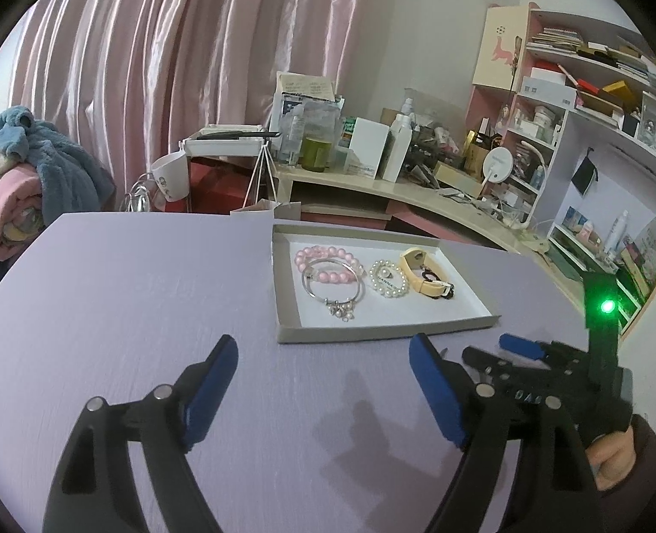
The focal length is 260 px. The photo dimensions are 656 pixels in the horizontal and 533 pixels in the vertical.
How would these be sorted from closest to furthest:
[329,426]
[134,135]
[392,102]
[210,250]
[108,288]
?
[329,426] < [108,288] < [210,250] < [134,135] < [392,102]

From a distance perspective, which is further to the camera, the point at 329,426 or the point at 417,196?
the point at 417,196

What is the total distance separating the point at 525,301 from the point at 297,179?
62.1 cm

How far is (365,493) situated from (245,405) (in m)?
0.117

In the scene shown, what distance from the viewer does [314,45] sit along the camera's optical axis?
2.499 ft

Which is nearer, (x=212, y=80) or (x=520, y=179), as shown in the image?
(x=212, y=80)

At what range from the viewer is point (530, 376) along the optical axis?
135 mm

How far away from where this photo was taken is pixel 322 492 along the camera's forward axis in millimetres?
135

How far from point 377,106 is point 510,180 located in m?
0.665

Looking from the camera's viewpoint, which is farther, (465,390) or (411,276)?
(411,276)

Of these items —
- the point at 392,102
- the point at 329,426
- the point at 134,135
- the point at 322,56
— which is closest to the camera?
the point at 329,426

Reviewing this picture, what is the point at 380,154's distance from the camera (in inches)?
30.64

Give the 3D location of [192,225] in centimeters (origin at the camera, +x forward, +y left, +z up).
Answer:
(37.3, 21.3, 6.6)

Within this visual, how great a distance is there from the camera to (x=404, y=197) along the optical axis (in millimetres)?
767

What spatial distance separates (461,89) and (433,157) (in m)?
0.457

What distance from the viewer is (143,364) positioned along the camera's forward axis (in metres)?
0.180

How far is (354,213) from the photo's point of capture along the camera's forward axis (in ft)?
2.667

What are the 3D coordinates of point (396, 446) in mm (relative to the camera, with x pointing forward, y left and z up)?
(174, -57, -147)

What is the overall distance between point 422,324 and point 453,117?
1.205 metres

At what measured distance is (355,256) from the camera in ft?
1.275

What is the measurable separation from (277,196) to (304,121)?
0.231 meters

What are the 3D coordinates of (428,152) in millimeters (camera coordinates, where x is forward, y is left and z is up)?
(996, -431, 488)

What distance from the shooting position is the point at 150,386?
16.7 cm
